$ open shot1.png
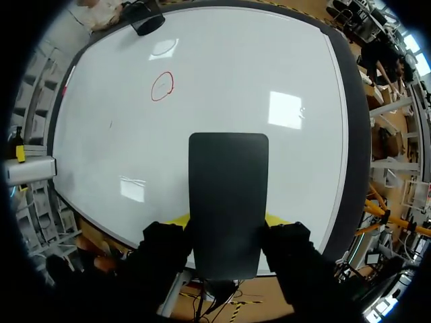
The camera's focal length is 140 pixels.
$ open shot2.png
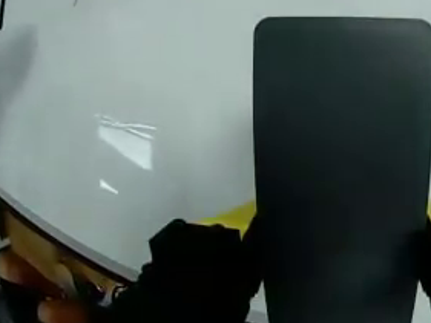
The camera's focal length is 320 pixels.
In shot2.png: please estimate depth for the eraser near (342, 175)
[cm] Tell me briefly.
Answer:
Its depth is about 8.2 centimeters.
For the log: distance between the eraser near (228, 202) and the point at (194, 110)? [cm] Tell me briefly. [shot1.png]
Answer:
I get 16.1 centimeters.
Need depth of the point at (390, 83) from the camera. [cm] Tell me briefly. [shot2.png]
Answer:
Looks like 7.2 centimeters.
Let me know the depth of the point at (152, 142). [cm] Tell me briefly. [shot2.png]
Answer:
I'd estimate 24.4 centimeters.
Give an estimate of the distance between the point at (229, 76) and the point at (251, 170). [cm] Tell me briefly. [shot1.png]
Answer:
About 18.0 centimeters.
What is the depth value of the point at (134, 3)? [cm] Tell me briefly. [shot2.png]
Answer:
Approximately 22.5 centimeters.
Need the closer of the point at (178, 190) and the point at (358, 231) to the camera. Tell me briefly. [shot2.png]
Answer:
Looks like the point at (358, 231).
